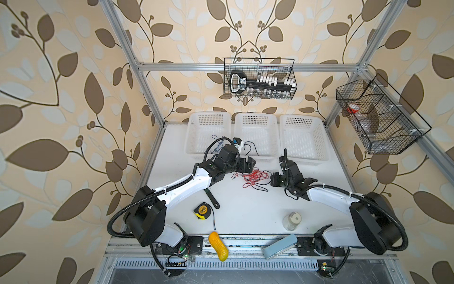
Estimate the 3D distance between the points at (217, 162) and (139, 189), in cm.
27.0
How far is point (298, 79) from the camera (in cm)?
100.7
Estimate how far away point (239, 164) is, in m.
0.735
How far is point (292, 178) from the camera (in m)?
0.693
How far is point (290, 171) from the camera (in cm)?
68.9
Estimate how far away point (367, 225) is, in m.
0.429
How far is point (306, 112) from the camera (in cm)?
118.9
